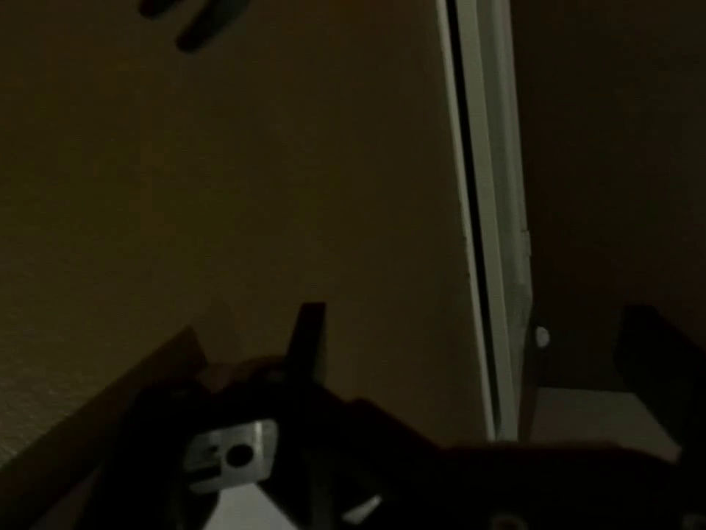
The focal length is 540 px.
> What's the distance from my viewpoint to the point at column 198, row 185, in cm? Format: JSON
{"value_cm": 40.6}
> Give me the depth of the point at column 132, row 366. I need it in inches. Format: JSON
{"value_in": 13.8}
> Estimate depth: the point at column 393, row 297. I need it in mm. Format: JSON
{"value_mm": 799}
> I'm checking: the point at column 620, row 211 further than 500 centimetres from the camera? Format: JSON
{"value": false}
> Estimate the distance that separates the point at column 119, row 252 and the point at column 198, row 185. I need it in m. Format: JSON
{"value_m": 0.088}
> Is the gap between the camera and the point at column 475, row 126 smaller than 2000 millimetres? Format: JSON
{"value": true}
